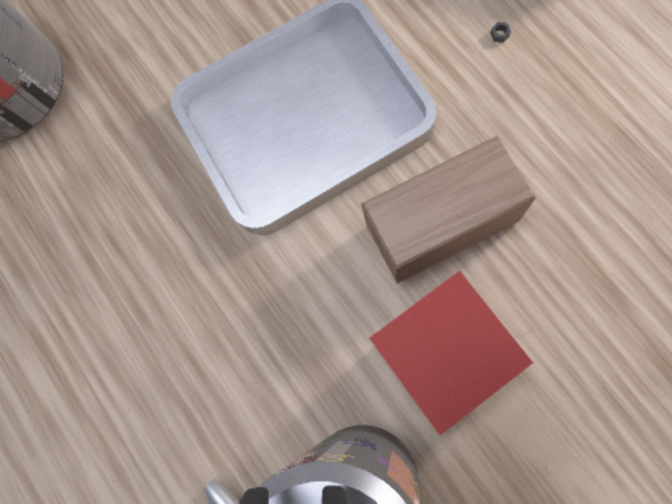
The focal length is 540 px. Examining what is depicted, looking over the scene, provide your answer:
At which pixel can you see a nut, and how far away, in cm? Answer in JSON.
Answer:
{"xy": [503, 28], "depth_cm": 30.1}

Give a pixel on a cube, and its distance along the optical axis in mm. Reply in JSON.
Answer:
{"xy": [450, 352], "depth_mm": 219}

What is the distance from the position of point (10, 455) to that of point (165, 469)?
80mm

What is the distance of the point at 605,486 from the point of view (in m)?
0.24

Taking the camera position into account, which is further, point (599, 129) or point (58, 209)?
point (58, 209)

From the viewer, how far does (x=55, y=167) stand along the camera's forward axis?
0.32 m

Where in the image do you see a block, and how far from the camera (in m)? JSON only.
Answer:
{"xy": [447, 209], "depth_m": 0.243}

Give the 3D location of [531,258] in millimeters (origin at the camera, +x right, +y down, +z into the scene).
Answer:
(100, 3, 271)

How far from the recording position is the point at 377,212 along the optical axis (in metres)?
0.25

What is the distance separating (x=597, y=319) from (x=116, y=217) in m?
0.26

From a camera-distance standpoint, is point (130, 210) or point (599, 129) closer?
point (599, 129)

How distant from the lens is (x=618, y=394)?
0.823 ft

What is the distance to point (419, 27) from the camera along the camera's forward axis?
1.019 ft

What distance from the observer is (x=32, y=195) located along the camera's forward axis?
315 mm

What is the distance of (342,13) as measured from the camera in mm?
312

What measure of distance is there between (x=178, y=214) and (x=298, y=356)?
10.2 cm

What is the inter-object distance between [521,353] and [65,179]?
0.853 feet

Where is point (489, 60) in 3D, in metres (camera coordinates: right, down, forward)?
(0.087, -0.108, 0.300)

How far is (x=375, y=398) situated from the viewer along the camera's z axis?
26.5 cm

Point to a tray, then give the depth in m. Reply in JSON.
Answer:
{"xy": [303, 114], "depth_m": 0.303}
